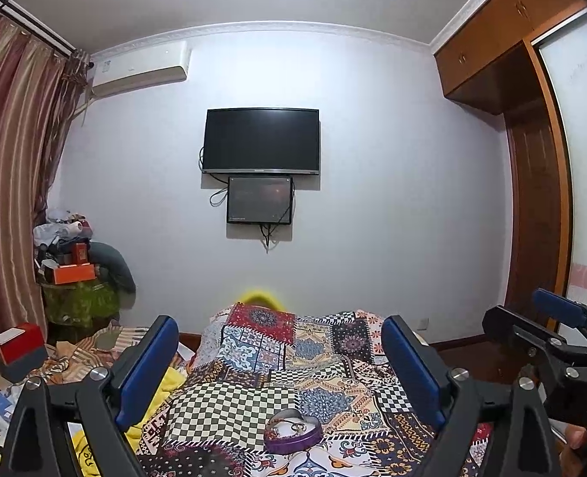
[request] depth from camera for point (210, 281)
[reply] Its depth is about 1.67 m.
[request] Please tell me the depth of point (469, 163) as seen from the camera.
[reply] I'd estimate 1.74 m.
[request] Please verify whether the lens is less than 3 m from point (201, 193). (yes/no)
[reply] Yes
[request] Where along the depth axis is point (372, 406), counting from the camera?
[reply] 0.45 m or so.
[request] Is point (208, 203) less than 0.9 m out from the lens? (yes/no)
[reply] No
